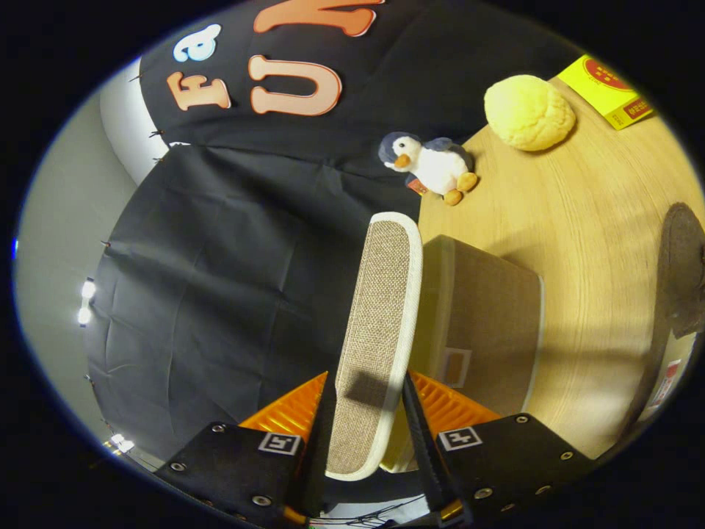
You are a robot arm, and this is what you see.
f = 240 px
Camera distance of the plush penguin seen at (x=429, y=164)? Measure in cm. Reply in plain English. I'd say 45.2 centimeters.
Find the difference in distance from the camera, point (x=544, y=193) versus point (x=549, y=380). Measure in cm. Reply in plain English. 8.2 centimeters farther.
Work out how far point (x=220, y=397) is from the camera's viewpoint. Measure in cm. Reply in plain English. Roughly 68.8 centimeters from the viewpoint.
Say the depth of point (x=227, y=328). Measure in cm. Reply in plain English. Around 78.6 centimeters.
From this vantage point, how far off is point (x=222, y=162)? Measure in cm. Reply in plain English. Estimated at 96.0 centimeters.
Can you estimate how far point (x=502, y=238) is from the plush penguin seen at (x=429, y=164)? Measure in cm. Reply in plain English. I'd say 23.6 centimeters.
